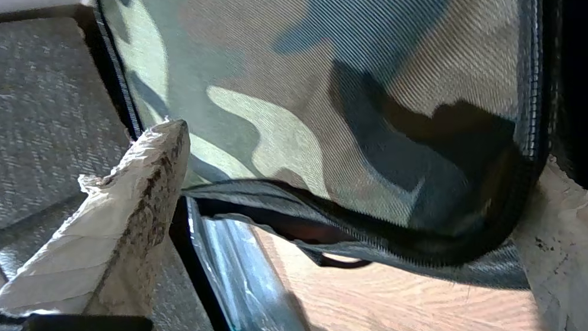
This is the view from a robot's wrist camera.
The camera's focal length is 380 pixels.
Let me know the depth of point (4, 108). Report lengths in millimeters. Its depth is about 489 mm.
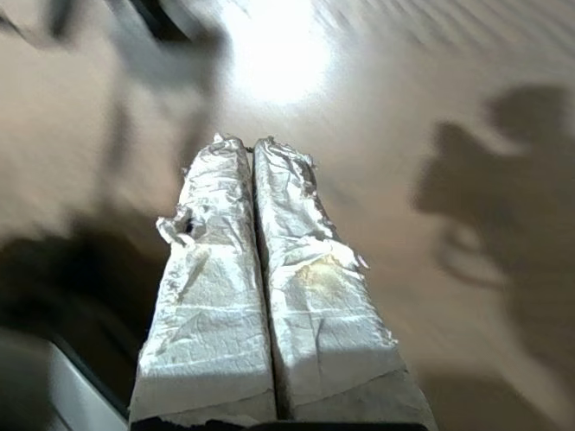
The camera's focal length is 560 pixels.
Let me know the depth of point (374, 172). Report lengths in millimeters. Its depth is about 600 mm.
